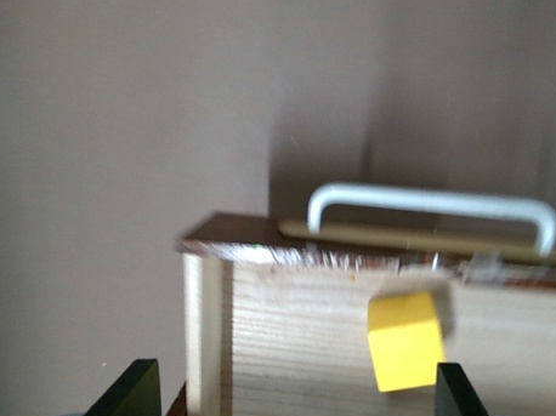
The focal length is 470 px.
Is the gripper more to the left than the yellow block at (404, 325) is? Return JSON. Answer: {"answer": true}
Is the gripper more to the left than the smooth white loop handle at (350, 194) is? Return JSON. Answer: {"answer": true}
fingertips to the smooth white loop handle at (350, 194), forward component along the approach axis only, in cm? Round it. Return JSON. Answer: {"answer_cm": 16}
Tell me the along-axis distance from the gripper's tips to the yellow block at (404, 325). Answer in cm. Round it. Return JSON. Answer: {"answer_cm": 17}
